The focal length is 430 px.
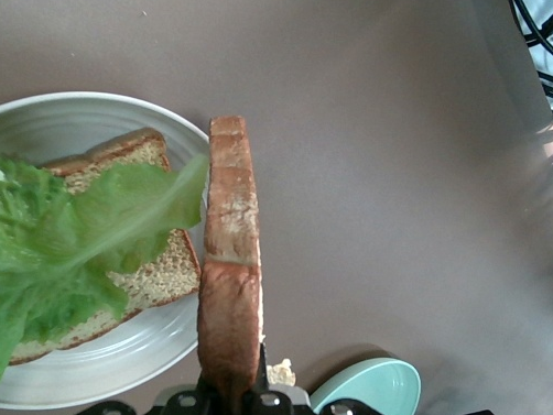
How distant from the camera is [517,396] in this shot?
81.3 cm

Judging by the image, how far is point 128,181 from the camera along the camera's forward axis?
0.686ft

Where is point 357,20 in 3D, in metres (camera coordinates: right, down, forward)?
(0.056, -0.130, 0.297)

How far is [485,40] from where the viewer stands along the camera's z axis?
373mm

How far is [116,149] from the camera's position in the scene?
0.726ft

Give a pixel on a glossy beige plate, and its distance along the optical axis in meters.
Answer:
[128,361], 0.290 meters

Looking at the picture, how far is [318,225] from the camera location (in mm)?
358

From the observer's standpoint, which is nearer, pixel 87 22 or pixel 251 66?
pixel 87 22

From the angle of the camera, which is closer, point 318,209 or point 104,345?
point 104,345

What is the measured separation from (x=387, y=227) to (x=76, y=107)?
289 mm

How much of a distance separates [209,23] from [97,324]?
19.2cm

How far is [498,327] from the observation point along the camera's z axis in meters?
0.63

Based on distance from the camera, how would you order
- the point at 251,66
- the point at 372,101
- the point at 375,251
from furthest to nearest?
the point at 375,251, the point at 372,101, the point at 251,66

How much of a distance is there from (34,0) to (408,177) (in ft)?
1.03

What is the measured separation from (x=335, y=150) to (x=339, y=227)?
7.3 cm

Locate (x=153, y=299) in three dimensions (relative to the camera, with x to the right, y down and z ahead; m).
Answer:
(-0.081, 0.061, 0.278)

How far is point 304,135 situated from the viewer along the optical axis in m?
0.31

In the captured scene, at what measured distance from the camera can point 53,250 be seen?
0.20 m
